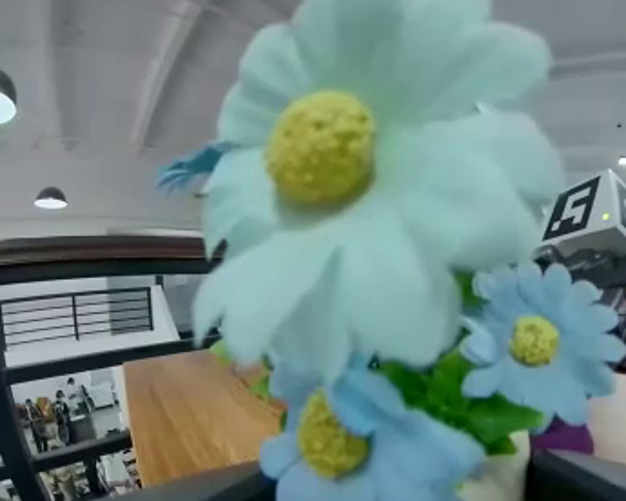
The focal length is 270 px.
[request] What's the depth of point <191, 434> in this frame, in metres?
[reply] 0.214 metres
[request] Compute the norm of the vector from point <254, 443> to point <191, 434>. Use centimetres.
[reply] 6.4 centimetres
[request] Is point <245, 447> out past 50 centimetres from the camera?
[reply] no
